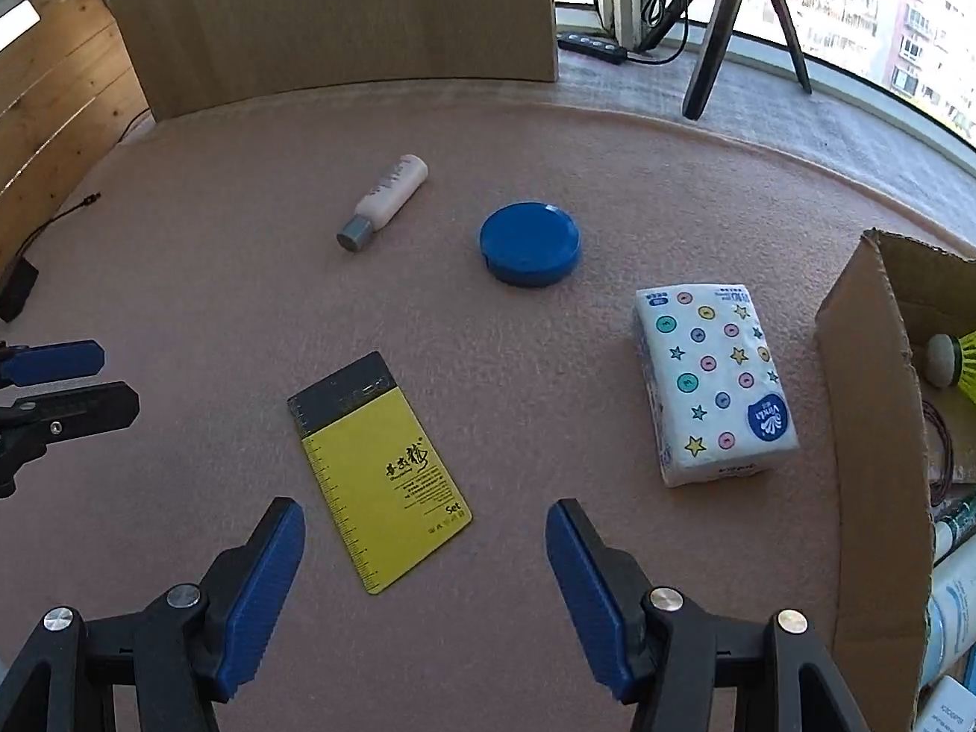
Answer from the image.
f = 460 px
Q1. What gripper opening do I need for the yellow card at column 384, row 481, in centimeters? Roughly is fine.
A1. approx. 5 centimeters

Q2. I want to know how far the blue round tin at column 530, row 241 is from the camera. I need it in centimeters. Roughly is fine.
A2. approx. 21 centimeters

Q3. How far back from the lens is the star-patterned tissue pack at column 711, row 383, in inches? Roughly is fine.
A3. approx. 6 inches

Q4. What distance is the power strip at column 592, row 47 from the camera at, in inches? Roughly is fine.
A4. approx. 12 inches

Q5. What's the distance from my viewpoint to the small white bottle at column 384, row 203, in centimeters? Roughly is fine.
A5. approx. 25 centimeters

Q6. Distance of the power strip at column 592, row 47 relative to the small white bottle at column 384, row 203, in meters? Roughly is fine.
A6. approx. 0.28 meters

